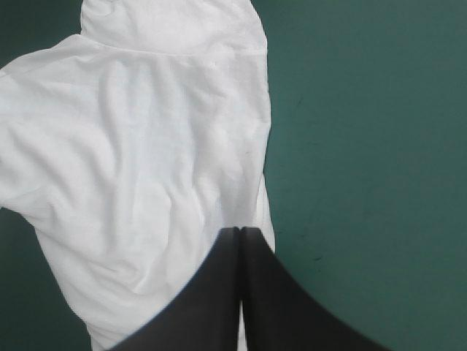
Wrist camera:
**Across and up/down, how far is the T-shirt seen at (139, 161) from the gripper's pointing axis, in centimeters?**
left by 9.2 and down by 5.3

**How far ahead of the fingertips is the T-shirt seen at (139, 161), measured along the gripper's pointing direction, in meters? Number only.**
0.221

